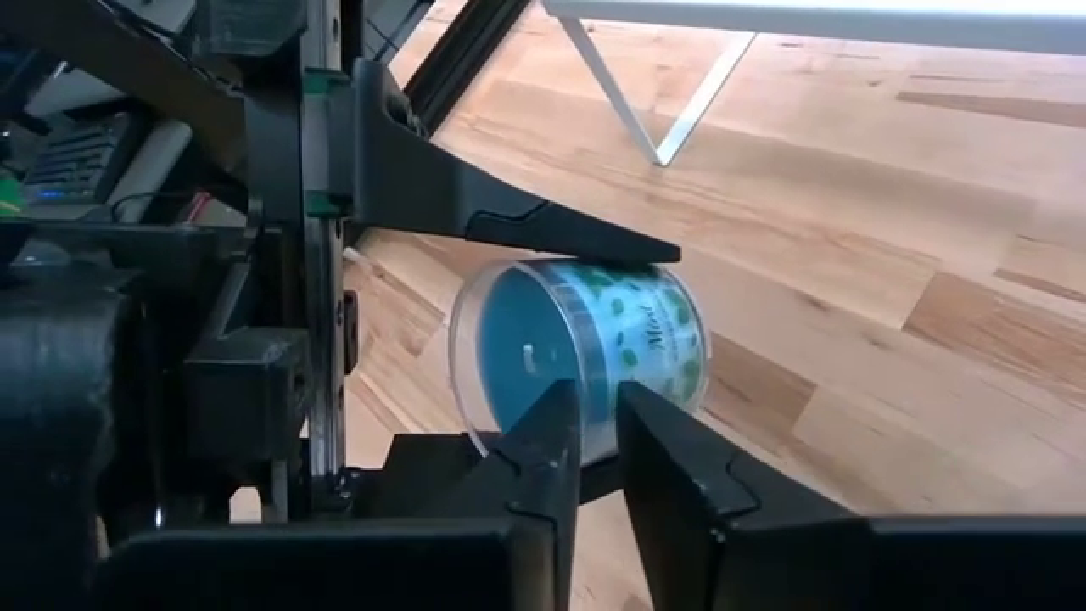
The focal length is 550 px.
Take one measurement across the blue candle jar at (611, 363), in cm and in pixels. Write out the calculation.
Real size ≈ 6.4 cm
Opposite edges: (450, 348), (705, 372)
Apparent size = √((705 - 450)² + (372 - 348)²) = 256 px
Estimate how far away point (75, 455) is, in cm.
6.6
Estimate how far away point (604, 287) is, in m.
0.12
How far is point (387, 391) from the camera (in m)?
0.46
